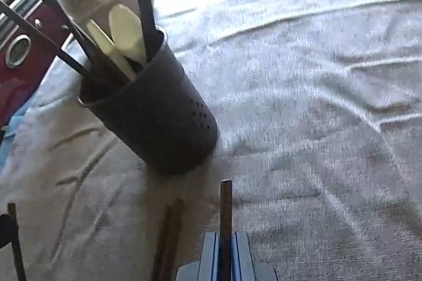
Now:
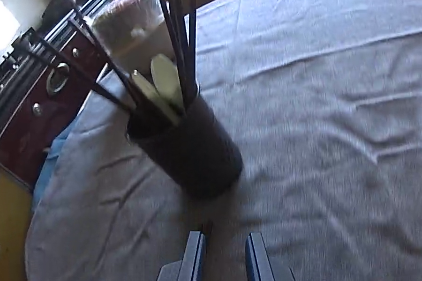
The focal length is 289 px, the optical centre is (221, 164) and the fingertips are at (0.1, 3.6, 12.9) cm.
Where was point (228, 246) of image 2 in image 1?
[203, 232]
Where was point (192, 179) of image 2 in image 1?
[157, 150]
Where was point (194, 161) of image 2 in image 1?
[159, 128]
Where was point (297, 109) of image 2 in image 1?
[281, 71]
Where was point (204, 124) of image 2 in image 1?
[169, 82]
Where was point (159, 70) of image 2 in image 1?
[118, 21]
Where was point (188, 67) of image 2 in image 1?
[148, 9]
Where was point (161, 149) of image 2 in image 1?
[116, 113]
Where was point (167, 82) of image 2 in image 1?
[127, 35]
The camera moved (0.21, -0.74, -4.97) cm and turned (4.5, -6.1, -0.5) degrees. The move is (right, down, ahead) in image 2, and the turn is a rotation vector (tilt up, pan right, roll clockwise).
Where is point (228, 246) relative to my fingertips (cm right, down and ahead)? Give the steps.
In image 1: (203, 232)
Lens distortion: too large to triangulate
Depth ~ 25.9 cm
Right of the camera ~ 0.6 cm
Down from the camera ~ 7.6 cm
Offset = (right, down, depth) - fingertips = (0.6, 7.6, 25.9) - (0.1, 3.6, 12.9) = (0.5, 4.0, 13.0) cm
Between the fingers? no
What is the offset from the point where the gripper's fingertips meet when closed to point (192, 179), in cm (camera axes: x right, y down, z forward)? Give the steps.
In image 1: (157, 150)
Lens distortion: small
Without the rotation = (157, 150) rotated by (-4.5, 6.1, 0.5) degrees = (189, 172)
Shift in y = 172 - 179 = -7 px, too small to triangulate
Depth ~ 27.5 cm
Right of the camera = (x - centre x) * depth / focal length = (192 - 221) * 27.5 / 289 = -2.8 cm
Down from the camera = (y - centre y) * depth / focal length = (179 - 164) * 27.5 / 289 = 1.4 cm
Offset = (right, down, depth) - fingertips = (-2.8, 1.4, 27.5) - (0.1, 3.6, 12.9) = (-2.9, -2.2, 14.6) cm
Between the fingers? no
